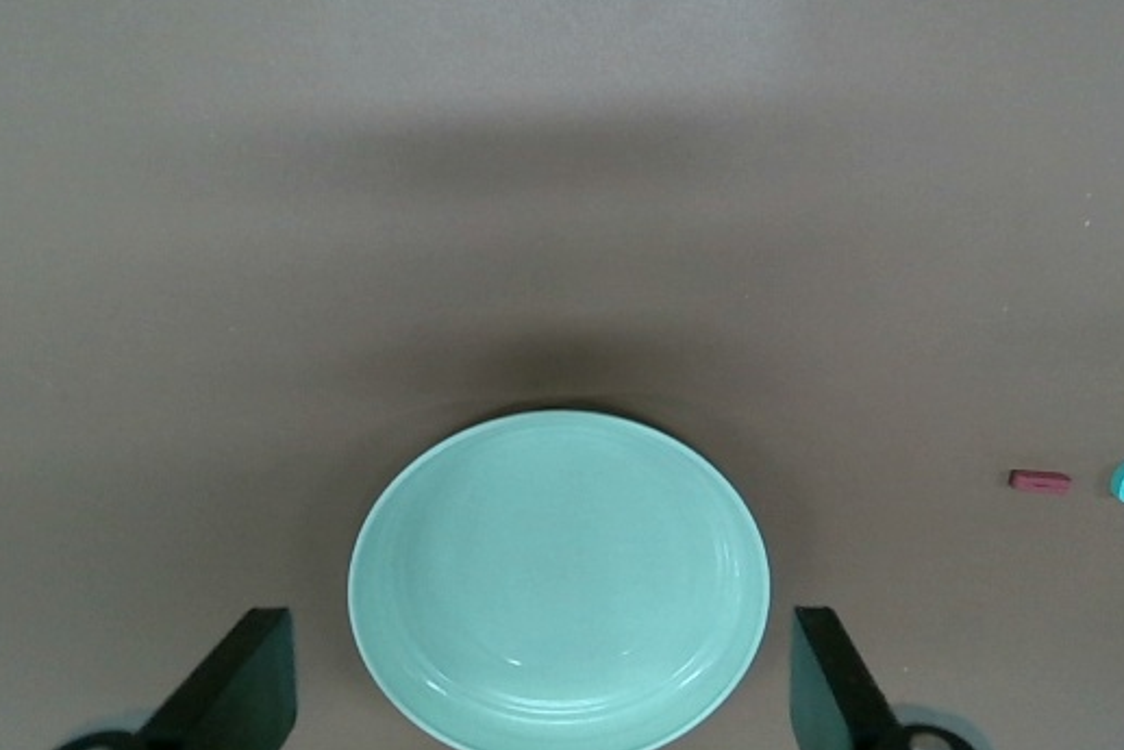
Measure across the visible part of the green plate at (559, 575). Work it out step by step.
Physical size ≈ 19.6 cm
Opposite edges: (348, 590), (768, 590)
Size in pixels = 768 - 348 = 420 px
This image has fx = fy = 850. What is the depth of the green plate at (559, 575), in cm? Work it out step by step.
Depth = focal length * physical size / size in pixels = 850 * 19.6 / 420 = 39.7 cm
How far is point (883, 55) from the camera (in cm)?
35.4
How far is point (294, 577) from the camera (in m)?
0.412
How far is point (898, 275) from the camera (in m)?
0.382
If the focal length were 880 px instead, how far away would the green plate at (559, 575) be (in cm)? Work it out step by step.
Depth = focal length * physical size / size in pixels = 880 * 19.6 / 420 = 41.1 cm
